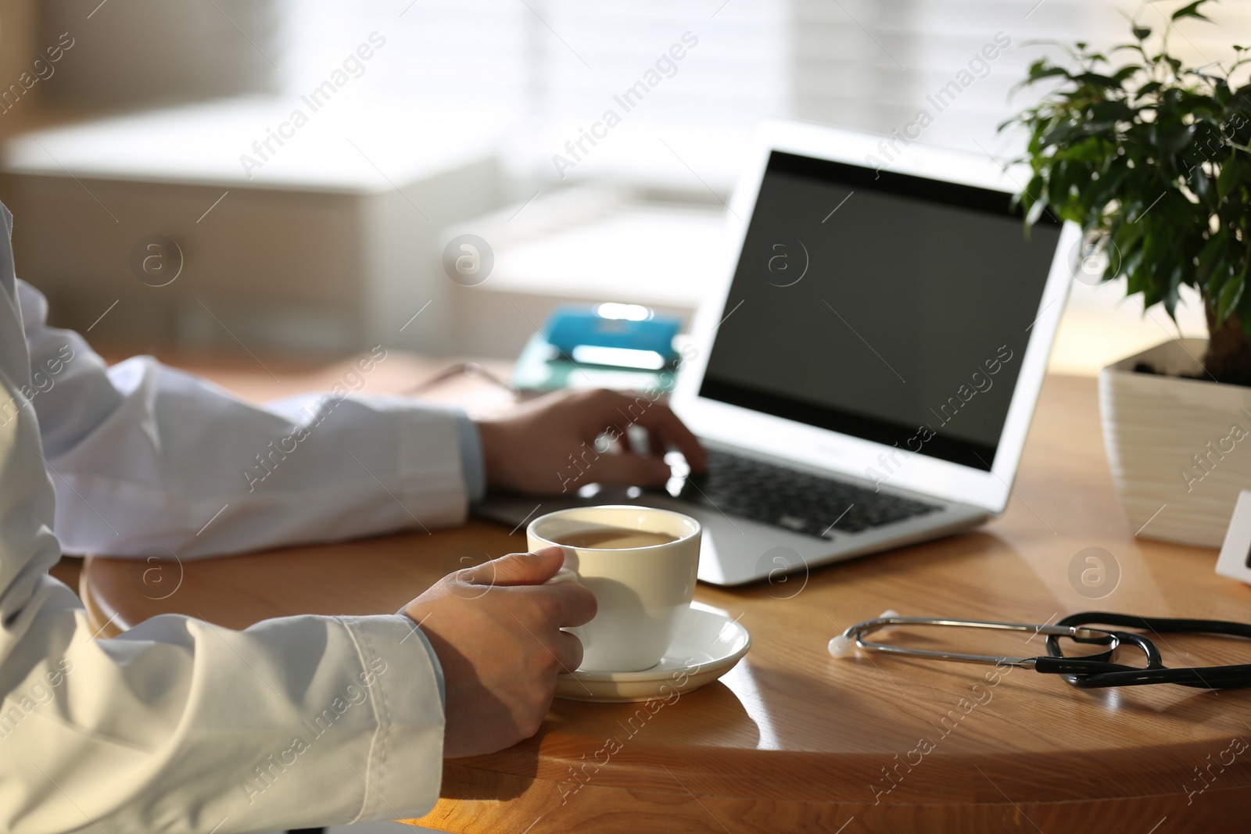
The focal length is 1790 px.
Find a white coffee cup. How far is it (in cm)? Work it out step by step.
Pixel: (625, 581)
Endpoints: (600, 506), (654, 665)
Size in pixels = sqrt((654 - 600)**2 + (665 - 506)**2) = 168 px
Actual size ~ 9.0 cm
Distance = focal length * actual size / size in pixels = 1790 * 9.0 / 168 = 95.9 cm
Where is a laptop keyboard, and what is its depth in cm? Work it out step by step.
Pixel: (793, 496)
Endpoints: (688, 479), (936, 509)
Size in pixels = sqrt((936 - 688)**2 + (509 - 479)**2) = 250 px
Actual size ~ 17.2 cm
Distance = focal length * actual size / size in pixels = 1790 * 17.2 / 250 = 123.2 cm
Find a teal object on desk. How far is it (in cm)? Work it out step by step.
Pixel: (600, 350)
Endpoints: (517, 359), (672, 343)
Size in pixels = sqrt((672 - 517)**2 + (359 - 343)**2) = 156 px
Actual size ~ 13.6 cm
Distance = focal length * actual size / size in pixels = 1790 * 13.6 / 156 = 156.1 cm
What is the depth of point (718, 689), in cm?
97.5
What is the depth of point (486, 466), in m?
1.246
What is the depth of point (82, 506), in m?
1.146
